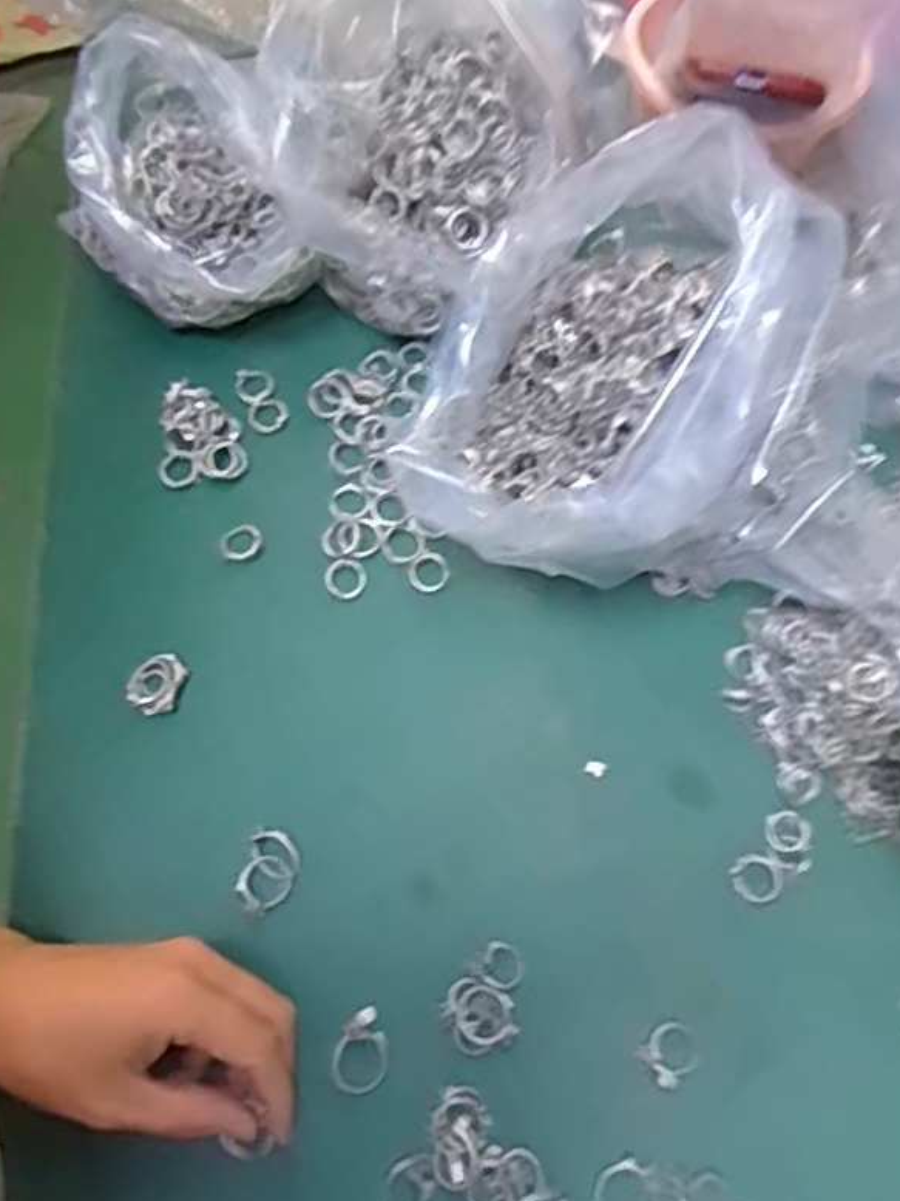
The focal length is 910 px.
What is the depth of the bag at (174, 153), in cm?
51.7
